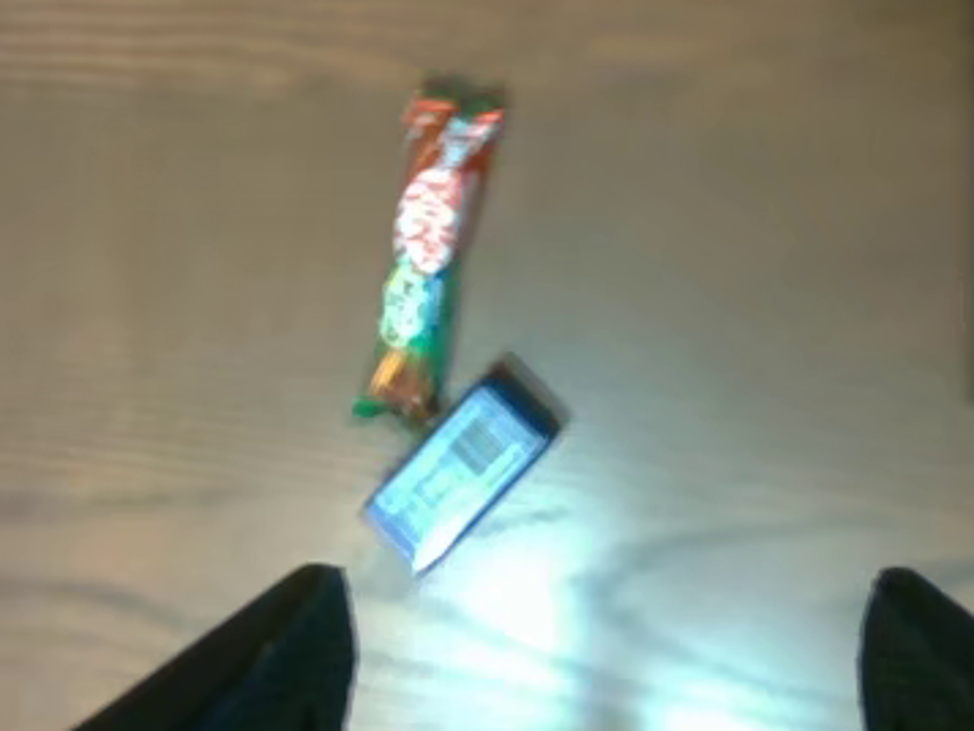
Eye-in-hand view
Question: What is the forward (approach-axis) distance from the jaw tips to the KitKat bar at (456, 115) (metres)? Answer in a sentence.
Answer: Depth-wise, along the approach, the KitKat bar at (456, 115) lies in front of the fingers by 0.291 metres.

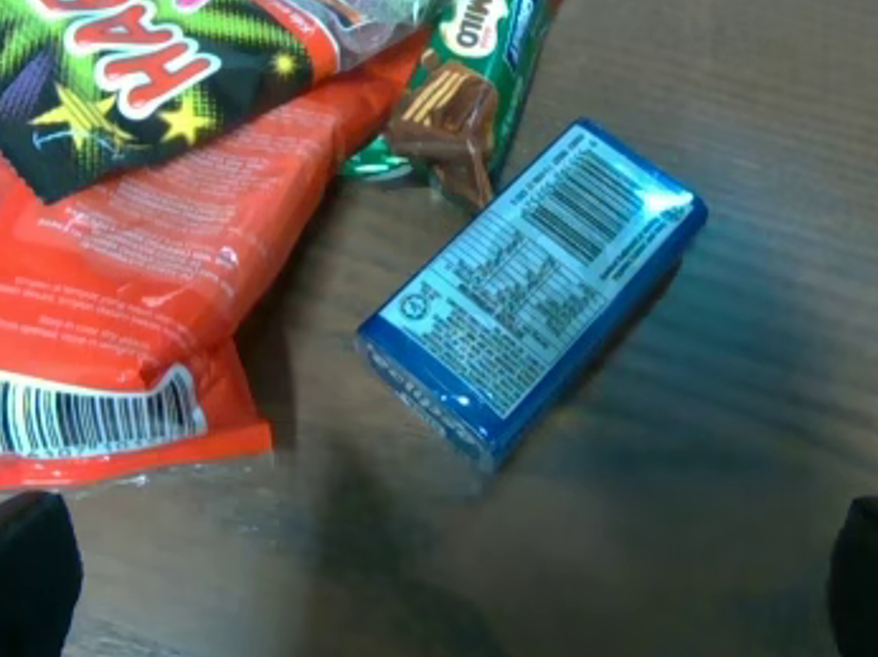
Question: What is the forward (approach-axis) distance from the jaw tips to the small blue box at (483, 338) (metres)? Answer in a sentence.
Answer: Depth-wise, along the approach, the small blue box at (483, 338) lies in front of the fingers by 0.073 metres.

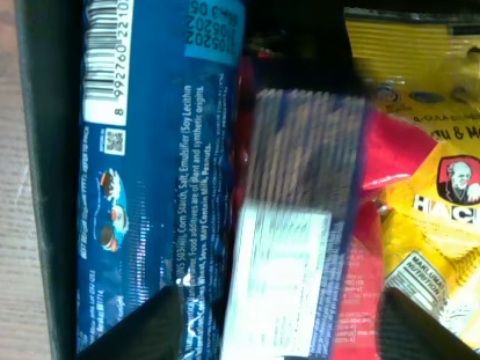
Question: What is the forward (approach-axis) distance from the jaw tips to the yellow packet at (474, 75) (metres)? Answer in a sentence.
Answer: Depth-wise, along the approach, the yellow packet at (474, 75) lies in front of the fingers by 0.067 metres.

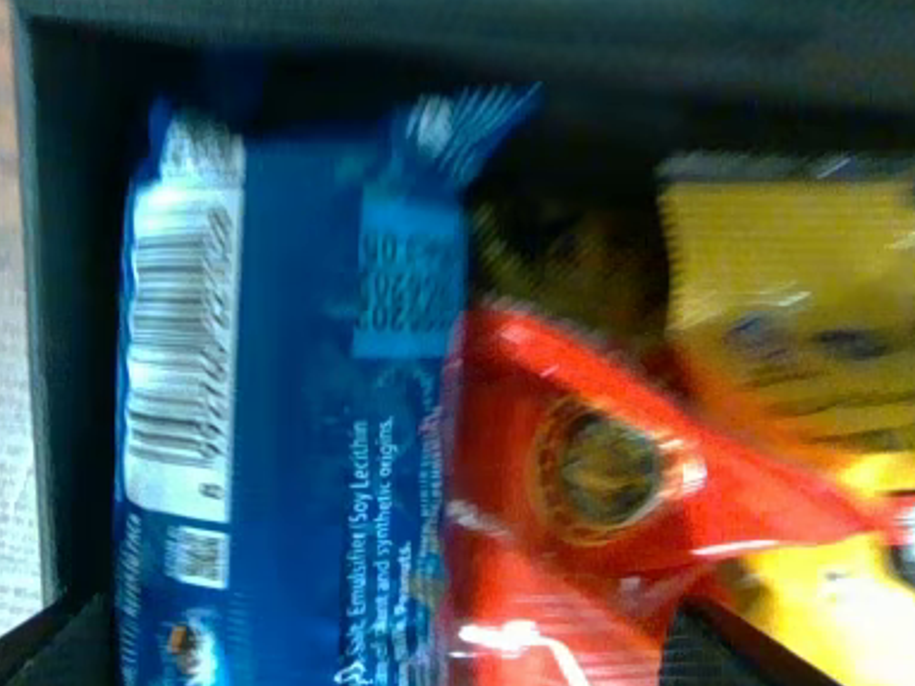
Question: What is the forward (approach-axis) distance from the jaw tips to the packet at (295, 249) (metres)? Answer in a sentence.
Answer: Depth-wise, along the approach, the packet at (295, 249) lies in front of the fingers by 0.022 metres.

